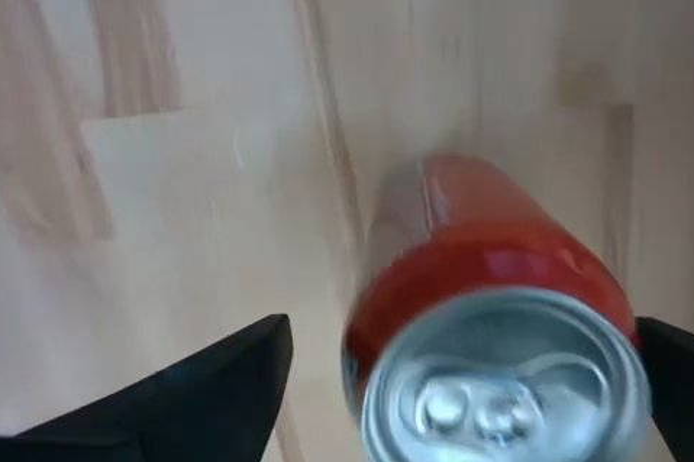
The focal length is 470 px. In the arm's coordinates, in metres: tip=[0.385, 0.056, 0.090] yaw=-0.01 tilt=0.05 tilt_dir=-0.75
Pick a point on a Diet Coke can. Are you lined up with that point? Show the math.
Diet Coke can: at (496, 387)
Where the gripper would land: (462, 335)
Offset right in the picture ≈ 0.004 m
Offset up in the picture ≈ 0.000 m
Picture right, in the arm's axes = (cos(yaw), sin(yaw)) = (cos(-0.01), sin(-0.01)) = (1.000, -0.010)
Picture up, in the arm's axes = (-sin(yaw), cos(yaw)) = (0.010, 1.000)
Move = offset right × picture right + offset up × picture up = 0.004 × (1.000, -0.010) + 0.000 × (0.010, 1.000) = (0.004, 0.000) m
New position = tip + move = (0.385, 0.056) + (0.004, 0.000) = (0.389, 0.056) m
Length of the move = √(0.004² + 0.000²) = 0.004 m
Lined up (within 0.02 m)? 0.004 < 0.02, so yes
